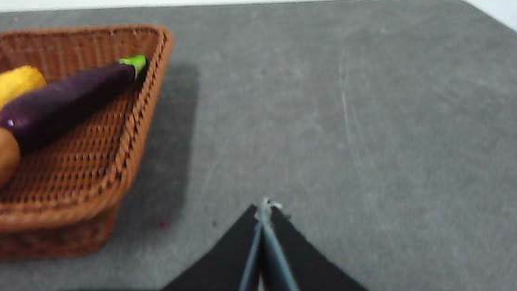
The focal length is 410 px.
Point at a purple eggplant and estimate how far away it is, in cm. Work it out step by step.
Location: (41, 113)
Endpoints: (63, 79), (85, 116)
Span in the image = sqrt((85 - 63)^2 + (116 - 79)^2) = 43 px
Actual span: about 3.7 cm
Distance = focal length * actual span / span in the image = 410 * 3.7 / 43 = 35.3 cm
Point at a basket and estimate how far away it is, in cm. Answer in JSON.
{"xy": [55, 208], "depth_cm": 22.2}
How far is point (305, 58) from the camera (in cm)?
52.5
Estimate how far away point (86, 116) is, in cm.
37.5
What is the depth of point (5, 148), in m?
0.279
